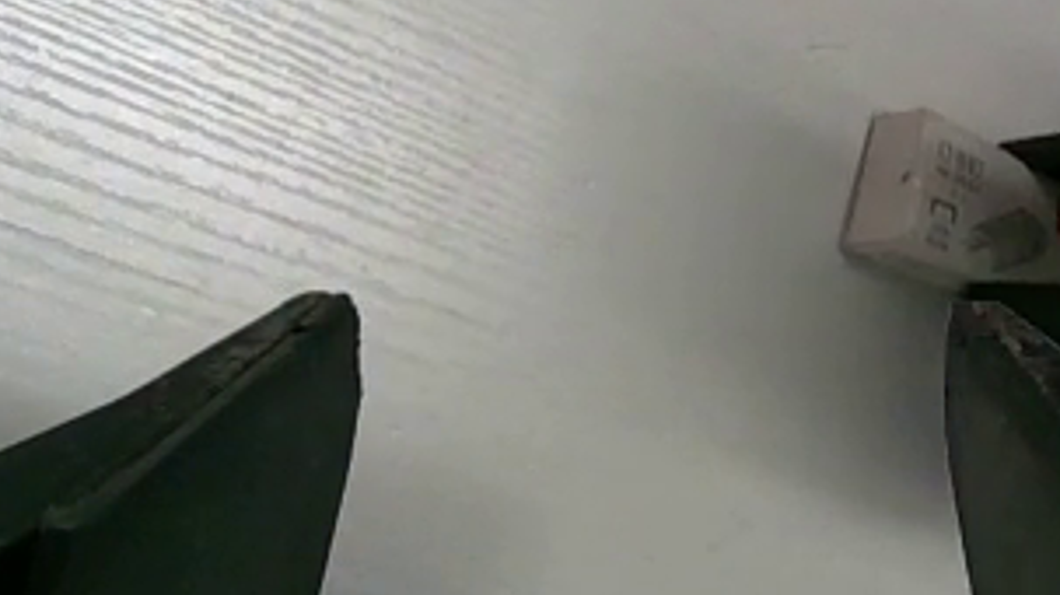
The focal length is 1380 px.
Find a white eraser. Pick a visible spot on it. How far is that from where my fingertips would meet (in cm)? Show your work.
Where the fingertips would meet: pixel (644, 329), depth: about 14.9 cm
White eraser: pixel (949, 211), depth: about 28.1 cm
Ahead = object depth - fingertip depth = 28.1 - 14.9 = 13.2 cm
Right of the fingertips: about 5.7 cm
Down from the fingertips: about -0.9 cm
Total distance = sqrt(ahead^2 + right^2 + down^2) = sqrt(13.2^2 + 5.7^2 + (-0.9)^2) = 14.4 cm
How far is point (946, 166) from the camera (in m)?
0.28
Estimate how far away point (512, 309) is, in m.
0.24
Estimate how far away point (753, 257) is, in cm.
27.0
